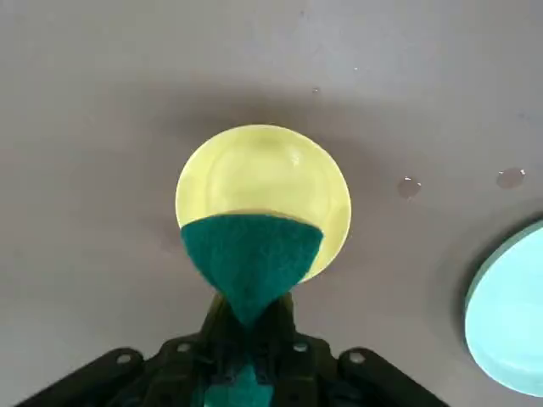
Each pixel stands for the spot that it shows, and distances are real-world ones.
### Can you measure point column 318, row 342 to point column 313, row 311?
20.1 centimeters.

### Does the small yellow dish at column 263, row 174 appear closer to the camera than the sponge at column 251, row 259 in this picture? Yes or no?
No.

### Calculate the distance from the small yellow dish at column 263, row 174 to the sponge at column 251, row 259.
12.9 centimeters.

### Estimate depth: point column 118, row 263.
30.0 centimeters.

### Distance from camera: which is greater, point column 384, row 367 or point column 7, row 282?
Point column 7, row 282.

